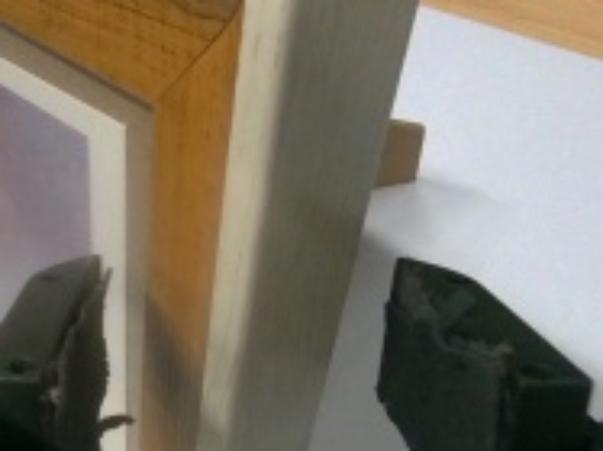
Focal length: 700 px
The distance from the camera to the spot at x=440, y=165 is 30.5cm.
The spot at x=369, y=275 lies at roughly 27.0cm from the camera.
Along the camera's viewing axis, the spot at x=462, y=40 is 36.2cm out.
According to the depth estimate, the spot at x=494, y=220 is 28.1cm from the camera.
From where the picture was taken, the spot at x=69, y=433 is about 7.2cm away.
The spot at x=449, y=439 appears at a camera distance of 8.3cm.
